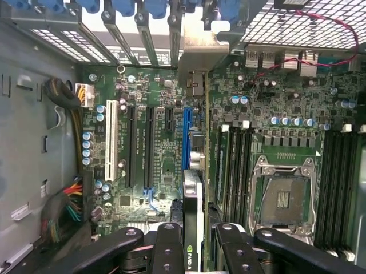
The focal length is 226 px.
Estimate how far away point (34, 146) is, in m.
0.176
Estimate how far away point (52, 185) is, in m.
0.205
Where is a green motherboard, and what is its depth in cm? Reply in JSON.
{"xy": [160, 160], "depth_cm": 25.4}
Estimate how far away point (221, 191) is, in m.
0.257
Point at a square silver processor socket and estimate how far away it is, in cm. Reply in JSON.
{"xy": [284, 197], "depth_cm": 26.1}
